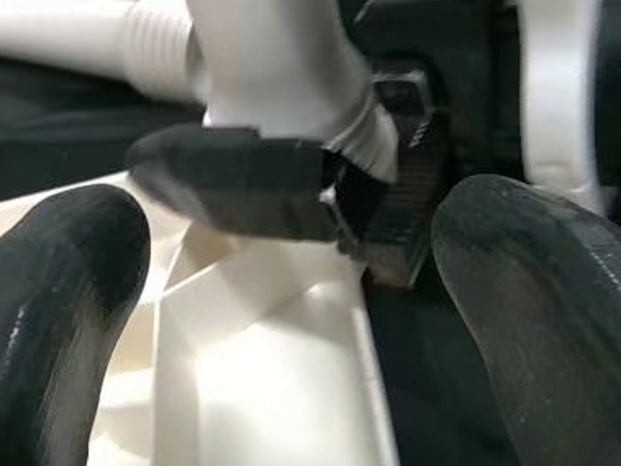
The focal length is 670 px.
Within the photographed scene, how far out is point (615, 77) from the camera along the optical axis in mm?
113

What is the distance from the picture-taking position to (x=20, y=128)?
0.811 feet

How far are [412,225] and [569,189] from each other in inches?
1.23

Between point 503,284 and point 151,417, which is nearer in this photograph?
point 503,284

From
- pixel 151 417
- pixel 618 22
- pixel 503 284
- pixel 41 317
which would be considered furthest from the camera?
pixel 151 417

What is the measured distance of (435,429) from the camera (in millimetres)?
146

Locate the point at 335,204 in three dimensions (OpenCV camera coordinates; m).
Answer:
(0.005, -0.006, 0.132)

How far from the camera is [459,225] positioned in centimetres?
9.8

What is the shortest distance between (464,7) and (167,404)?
10.6 centimetres

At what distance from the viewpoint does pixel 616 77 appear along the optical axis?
0.369ft

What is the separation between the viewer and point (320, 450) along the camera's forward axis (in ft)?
0.488

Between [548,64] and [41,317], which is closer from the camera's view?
[41,317]

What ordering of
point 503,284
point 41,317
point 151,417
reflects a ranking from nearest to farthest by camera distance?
1. point 41,317
2. point 503,284
3. point 151,417

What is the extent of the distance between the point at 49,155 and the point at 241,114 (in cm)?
10.8

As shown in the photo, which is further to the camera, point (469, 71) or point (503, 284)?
point (469, 71)

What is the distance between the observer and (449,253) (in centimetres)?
10.3

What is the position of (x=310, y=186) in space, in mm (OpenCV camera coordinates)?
(0, -9, 130)

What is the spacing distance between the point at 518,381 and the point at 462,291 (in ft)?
0.062

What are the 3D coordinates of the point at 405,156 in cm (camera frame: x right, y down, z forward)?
(2.1, -1.8, 15.1)

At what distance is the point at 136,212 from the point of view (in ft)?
0.313

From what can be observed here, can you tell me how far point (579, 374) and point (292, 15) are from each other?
0.323ft

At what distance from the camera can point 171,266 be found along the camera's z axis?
16.2cm

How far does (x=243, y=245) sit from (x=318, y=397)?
39 millimetres
